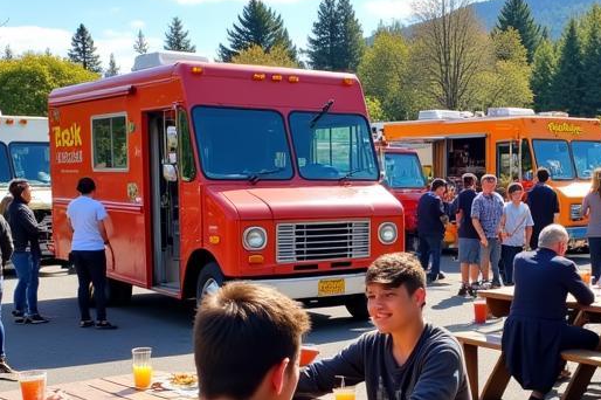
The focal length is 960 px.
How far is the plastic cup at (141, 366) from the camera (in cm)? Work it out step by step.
Opposite edges: (141, 347), (143, 390)
Actual span ≈ 22.0 cm
Span in the image = √((143 - 141)² + (390 - 347)²) = 43 px
Depth = focal length · actual span / span in the image = 960 · 22.0 / 43 = 491.2 cm
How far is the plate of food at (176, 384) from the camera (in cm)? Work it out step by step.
Opposite edges: (155, 383), (197, 384)
Actual span ≈ 21.6 cm
Span in the image = √((197 - 155)² + (384 - 383)²) = 42 px
Depth = focal length · actual span / span in the image = 960 · 21.6 / 42 = 493.7 cm
